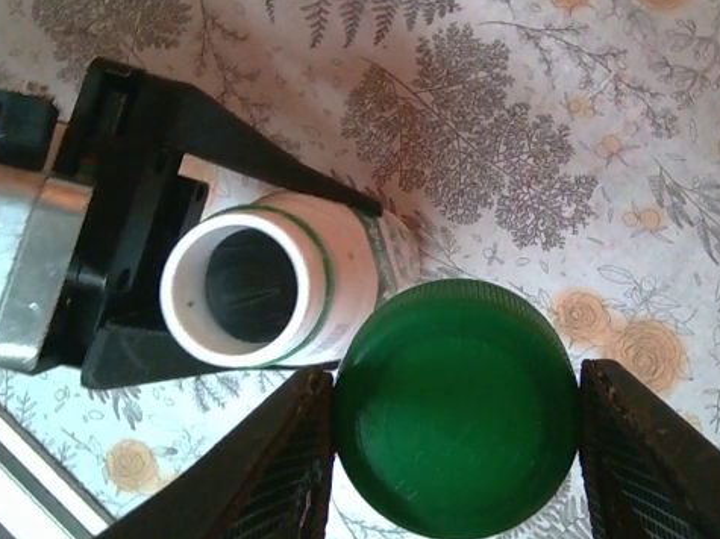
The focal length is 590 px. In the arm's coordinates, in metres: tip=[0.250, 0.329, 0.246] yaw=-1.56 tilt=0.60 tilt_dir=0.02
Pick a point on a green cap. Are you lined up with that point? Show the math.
Green cap: at (455, 409)
Going straight down, the gripper lands at: (458, 392)
Error right in the image ≈ -0.001 m
Error up in the image ≈ -0.002 m
Image right, in the arm's axes = (cos(yaw), sin(yaw)) = (cos(-1.56), sin(-1.56)) = (0.011, -1.000)
Image up, in the arm's axes = (-sin(yaw), cos(yaw)) = (1.000, 0.011)
Move = error right × image right + error up × image up = -0.001 × (0.011, -1.000) + (-0.002) × (1.000, 0.011) = (-0.002, 0.001) m
Goal = tip + move = (0.250, 0.329) + (-0.002, 0.001) = (0.248, 0.330) m
Length of the move = √((-0.002)² + 0.001²) = 0.002 m
Lined up (within 0.02 m)? 0.002 < 0.02, so yes
